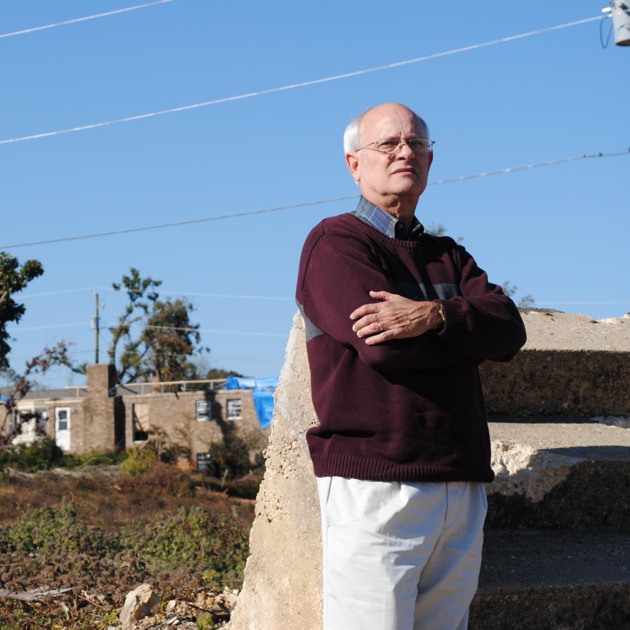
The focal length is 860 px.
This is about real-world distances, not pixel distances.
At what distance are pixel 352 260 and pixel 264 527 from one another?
130 centimetres

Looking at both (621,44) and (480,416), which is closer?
(480,416)

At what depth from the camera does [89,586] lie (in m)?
4.48

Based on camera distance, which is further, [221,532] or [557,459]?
[221,532]

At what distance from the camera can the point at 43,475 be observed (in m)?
20.1

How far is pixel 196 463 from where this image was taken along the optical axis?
3097 cm

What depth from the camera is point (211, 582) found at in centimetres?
467

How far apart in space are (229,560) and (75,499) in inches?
406

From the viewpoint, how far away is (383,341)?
2174 mm

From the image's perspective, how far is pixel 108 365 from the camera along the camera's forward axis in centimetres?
3359

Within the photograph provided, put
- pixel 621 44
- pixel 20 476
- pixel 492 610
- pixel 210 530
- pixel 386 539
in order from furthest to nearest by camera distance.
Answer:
pixel 20 476 > pixel 621 44 > pixel 210 530 > pixel 492 610 > pixel 386 539

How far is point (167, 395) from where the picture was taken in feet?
113

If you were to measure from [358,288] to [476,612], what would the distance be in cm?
128

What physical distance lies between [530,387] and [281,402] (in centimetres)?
126

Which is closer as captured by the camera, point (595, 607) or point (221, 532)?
point (595, 607)

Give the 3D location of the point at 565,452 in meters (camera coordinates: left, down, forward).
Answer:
(-1.00, 0.55, 3.41)

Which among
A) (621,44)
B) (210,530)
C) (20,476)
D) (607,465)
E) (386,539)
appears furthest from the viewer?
(20,476)

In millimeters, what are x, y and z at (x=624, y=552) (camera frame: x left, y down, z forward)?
(-1163, 895, 3223)

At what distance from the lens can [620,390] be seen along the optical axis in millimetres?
3975

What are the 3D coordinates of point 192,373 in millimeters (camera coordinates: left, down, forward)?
(6494, 3122, 45375)

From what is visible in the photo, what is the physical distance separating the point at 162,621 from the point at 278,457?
131cm

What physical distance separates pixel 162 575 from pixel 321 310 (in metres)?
2.88

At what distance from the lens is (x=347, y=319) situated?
2.26 meters
